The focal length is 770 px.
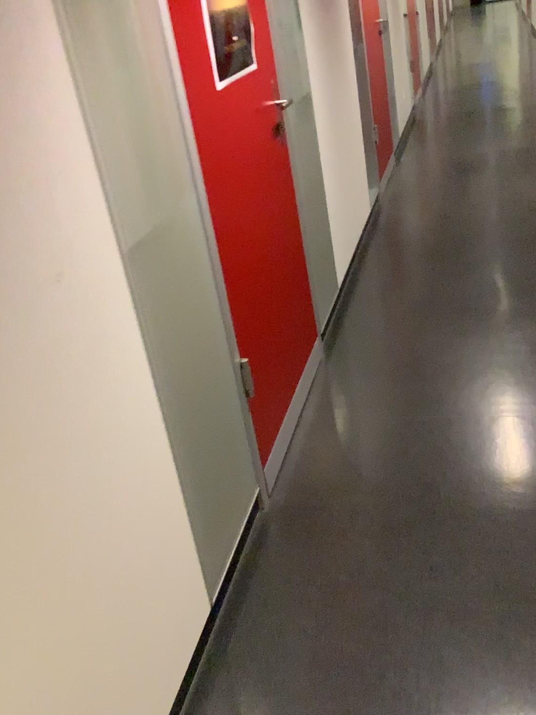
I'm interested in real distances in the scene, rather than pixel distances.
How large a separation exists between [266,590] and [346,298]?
196 centimetres

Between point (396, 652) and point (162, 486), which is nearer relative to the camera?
point (162, 486)

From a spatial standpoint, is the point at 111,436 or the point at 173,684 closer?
the point at 111,436

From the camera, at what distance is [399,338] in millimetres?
3265

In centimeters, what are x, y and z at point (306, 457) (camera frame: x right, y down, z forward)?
(13, 33, 257)

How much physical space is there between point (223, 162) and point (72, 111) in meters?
0.85

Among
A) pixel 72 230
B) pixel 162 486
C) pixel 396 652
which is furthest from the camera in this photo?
pixel 396 652

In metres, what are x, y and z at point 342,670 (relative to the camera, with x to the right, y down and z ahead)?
(0.17, 0.71, 1.78)

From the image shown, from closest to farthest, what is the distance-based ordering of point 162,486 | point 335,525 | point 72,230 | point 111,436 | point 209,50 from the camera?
point 72,230 < point 111,436 < point 162,486 < point 209,50 < point 335,525

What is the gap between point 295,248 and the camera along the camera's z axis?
9.57 feet

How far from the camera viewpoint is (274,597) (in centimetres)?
202

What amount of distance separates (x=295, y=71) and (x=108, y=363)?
77.0 inches

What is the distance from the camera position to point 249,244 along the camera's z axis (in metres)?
2.40

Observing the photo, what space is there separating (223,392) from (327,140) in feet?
6.15

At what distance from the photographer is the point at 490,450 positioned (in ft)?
8.01

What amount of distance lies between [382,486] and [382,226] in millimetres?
2711

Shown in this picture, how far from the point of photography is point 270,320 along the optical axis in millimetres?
2577

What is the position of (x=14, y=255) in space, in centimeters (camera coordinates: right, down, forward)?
(-39, -16, 118)

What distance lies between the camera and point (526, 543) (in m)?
2.04

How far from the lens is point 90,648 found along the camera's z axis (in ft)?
4.48

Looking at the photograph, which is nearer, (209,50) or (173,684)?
(173,684)

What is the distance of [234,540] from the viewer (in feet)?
7.10

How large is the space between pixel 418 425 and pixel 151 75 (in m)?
1.50
